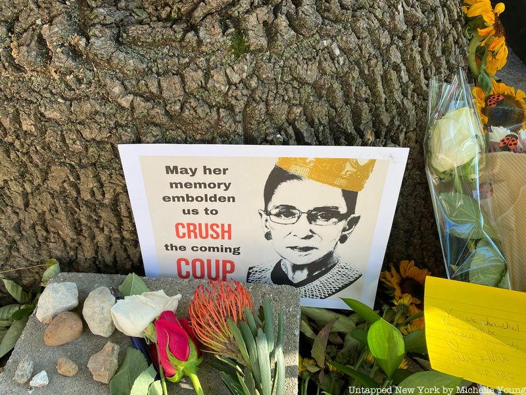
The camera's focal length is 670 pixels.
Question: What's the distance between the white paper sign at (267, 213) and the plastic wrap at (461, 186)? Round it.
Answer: Around 8 inches

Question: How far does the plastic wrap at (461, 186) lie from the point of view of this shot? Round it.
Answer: Around 26 inches

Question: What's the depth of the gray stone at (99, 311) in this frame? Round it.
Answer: Around 26 inches

